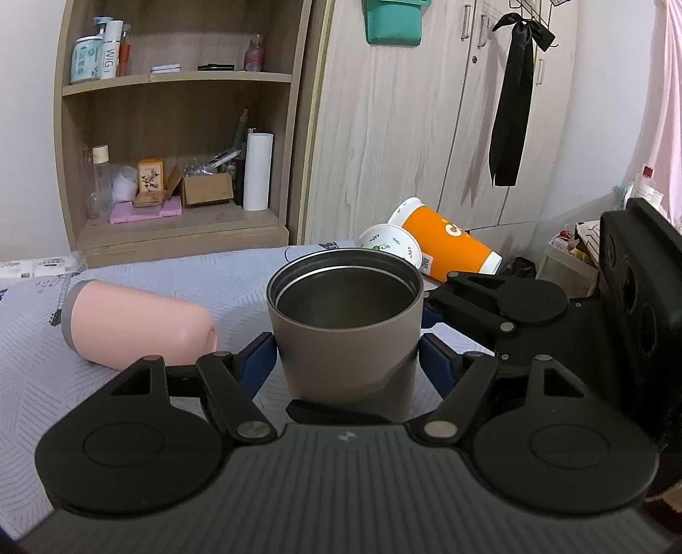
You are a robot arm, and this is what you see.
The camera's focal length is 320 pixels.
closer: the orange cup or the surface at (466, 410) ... surface at (466, 410)
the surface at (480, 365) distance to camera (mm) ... 88
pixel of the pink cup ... (137, 328)
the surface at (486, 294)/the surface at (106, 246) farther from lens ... surface at (106, 246)
